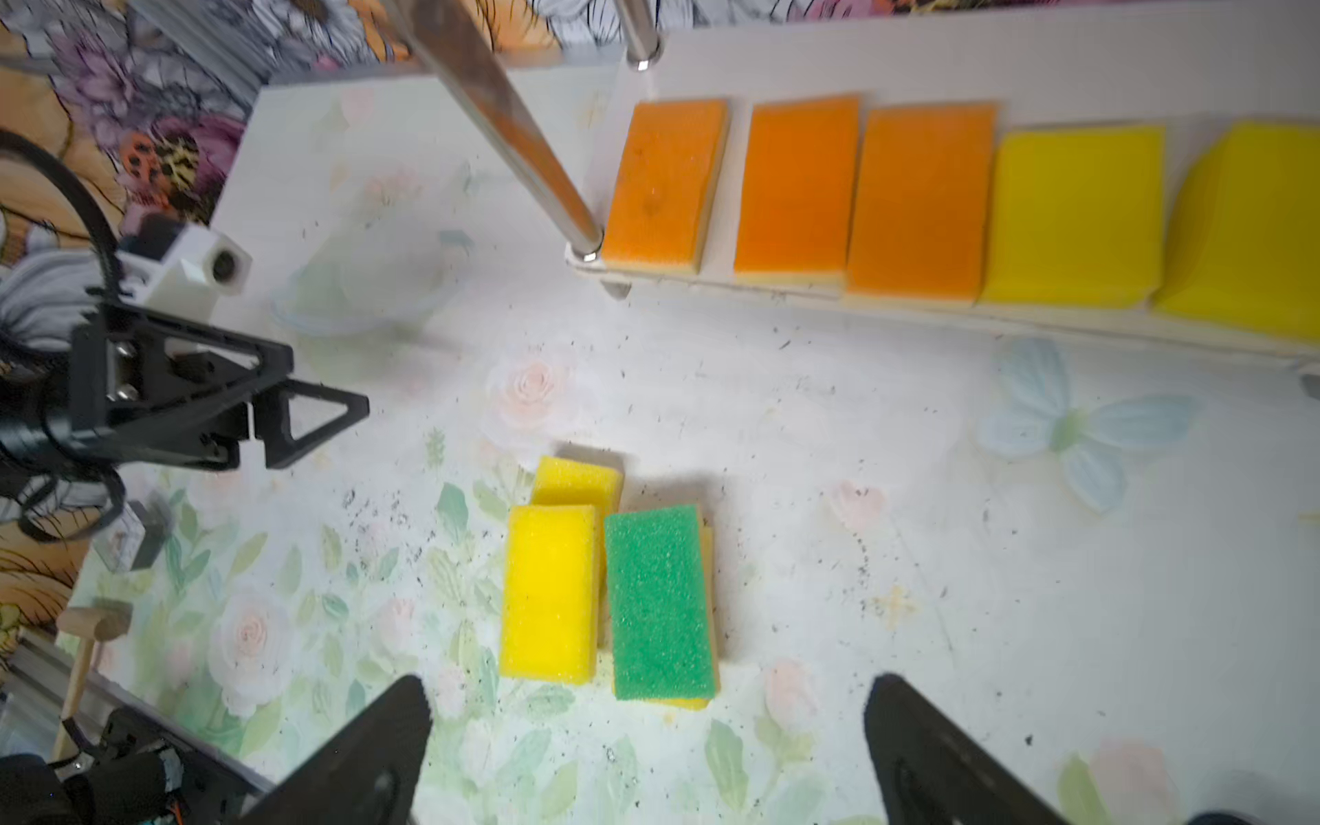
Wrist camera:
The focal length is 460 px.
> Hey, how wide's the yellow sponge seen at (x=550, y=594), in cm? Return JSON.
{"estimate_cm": 7.4}
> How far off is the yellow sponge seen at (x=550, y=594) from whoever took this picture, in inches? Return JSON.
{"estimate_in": 13.2}
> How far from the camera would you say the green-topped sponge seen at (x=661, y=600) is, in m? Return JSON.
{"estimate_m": 0.315}
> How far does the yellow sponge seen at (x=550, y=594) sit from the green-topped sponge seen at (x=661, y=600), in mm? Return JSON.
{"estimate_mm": 82}
